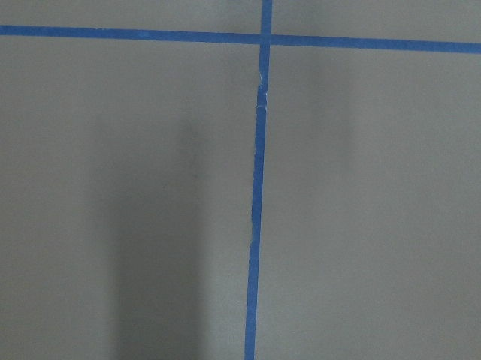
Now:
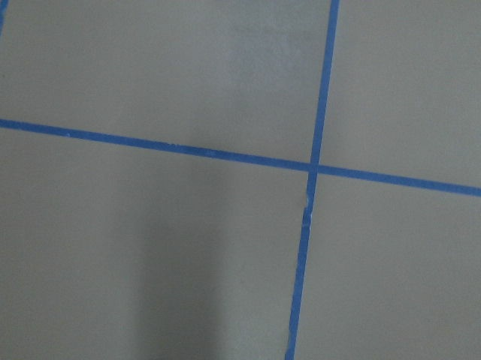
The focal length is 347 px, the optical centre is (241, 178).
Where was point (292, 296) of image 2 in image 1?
[253, 186]
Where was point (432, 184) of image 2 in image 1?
[403, 43]
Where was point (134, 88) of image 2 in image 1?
out of view
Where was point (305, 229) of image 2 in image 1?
[261, 110]
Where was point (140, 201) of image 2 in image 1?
[71, 99]
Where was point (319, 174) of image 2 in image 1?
[271, 45]
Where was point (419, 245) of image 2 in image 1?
[392, 115]
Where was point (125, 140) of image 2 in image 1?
[45, 30]
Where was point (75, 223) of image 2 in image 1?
[2, 132]
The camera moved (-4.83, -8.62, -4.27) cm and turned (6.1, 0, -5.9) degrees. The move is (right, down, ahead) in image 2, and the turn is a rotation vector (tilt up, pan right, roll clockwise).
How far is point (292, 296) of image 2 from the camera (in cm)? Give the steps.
Match in image 1: (253, 186)
Lens distortion: small
Corrected for the turn = (253, 186) rotated by (-6.1, 0, 5.9) degrees = (250, 224)
Disparity in y = 224 − 296 = -72 px
Pixels from centre = 224 − 178 = 46 px
Depth = (focal length × move down − pixels from centre × move ahead) ÷ disparity = (347 × (-8.62) − 46 × (-4.27)) ÷ (-72) = (-2991.14 − (-196.42)) ÷ (-72) = -2794.72 ÷ (-72) = 38.8 cm
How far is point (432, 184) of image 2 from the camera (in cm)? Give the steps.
Match in image 1: (403, 43)
Lens distortion: small
Corrected for the turn = (403, 43) rotated by (-6.1, 0, 5.9) degrees = (409, 100)
Disparity in y = 100 − 184 = -84 px
Pixels from centre = 100 − 178 = -78 px
Depth = (focal length × move down − pixels from centre × move ahead) ÷ disparity = (347 × (-8.62) − (-78) × (-4.27)) ÷ (-84) = (-2991.14 − 333.06) ÷ (-84) = -3324.2 ÷ (-84) = 39.6 cm
